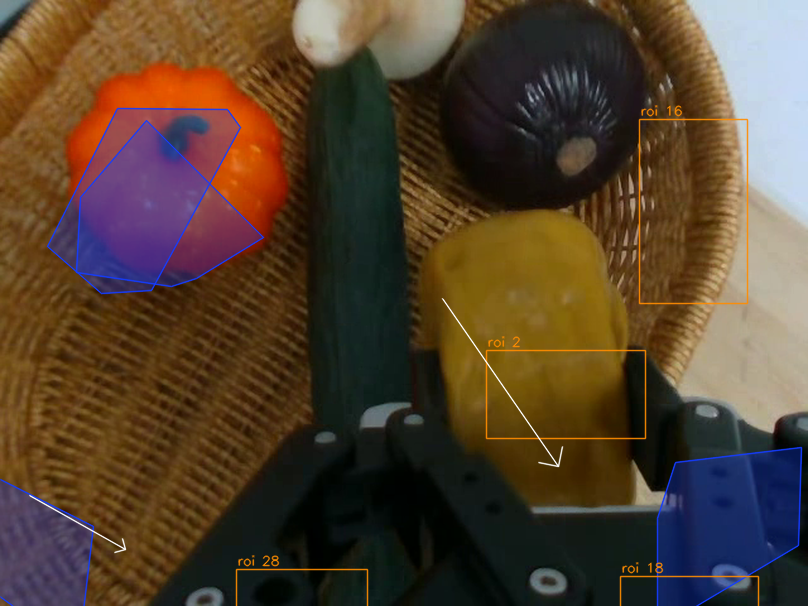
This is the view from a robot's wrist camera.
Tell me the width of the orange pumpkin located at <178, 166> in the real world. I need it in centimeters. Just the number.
7.6

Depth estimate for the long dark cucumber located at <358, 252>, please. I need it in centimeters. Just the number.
27.4

